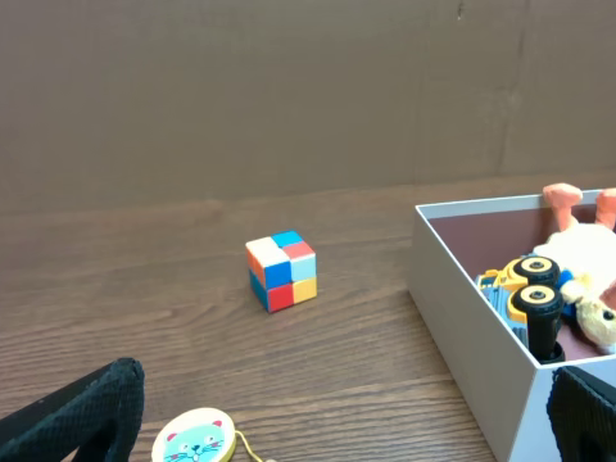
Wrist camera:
Q: how far point (597,352) from point (30,300)
Answer in metres.
A: 0.510 m.
Q: What's the distance to point (376,383) from the camera position? Answer in metres.
A: 0.306 m.
Q: Where along the depth axis is point (30,300), counting from the camera? Answer in metres.
A: 0.422 m.
Q: Straight-line distance, point (4,143) to point (200,148)? Answer in metres.
A: 0.233 m.
Q: what depth is point (132,425) at
Answer in metres.
A: 0.095 m.
Q: Which is farther from the spot the photo was taken from, point (597,352) or point (4,143)?
A: Point (4,143).
Q: please estimate depth for point (583,81)
Answer in metres.
A: 0.584 m.
Q: How far into the scene is point (200,148), counting from the camera? Answer in metres.
A: 0.578 m.
